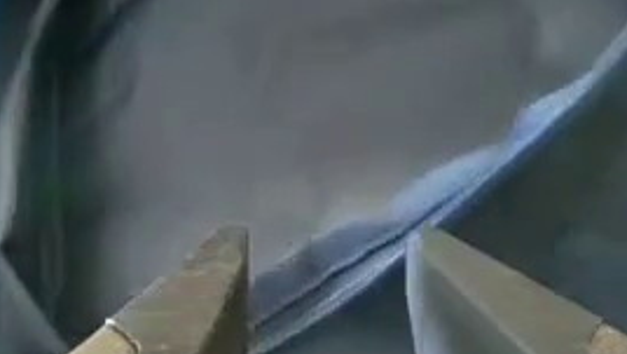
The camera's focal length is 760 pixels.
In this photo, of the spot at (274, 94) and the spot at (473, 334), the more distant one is the spot at (274, 94).
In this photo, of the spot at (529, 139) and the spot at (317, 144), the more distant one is the spot at (317, 144).
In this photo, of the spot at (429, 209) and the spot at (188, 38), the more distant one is the spot at (188, 38).
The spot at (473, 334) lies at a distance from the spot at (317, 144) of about 6.3 inches.
